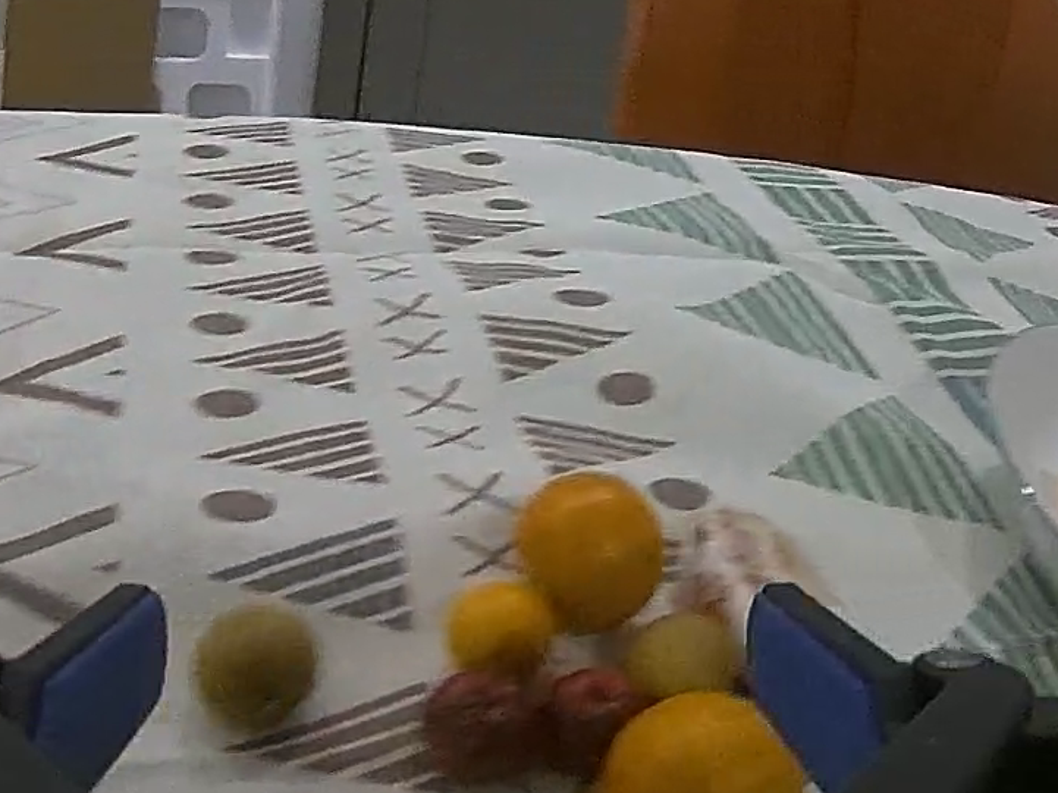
If the orange near (x=584, y=538) were exchanged with the brownish-green fruit near (x=257, y=657), would the orange near (x=584, y=538) have to travel leftward in the camera's view?
=> yes
Is the brownish-green fruit near (x=257, y=657)'s pixel column index in the image lower than the orange near (x=584, y=538)'s?
=> yes
If the photo were flipped upside down, which of the brownish-green fruit near (x=257, y=657) or the orange near (x=584, y=538) would end up nearer the top edge?
=> the brownish-green fruit
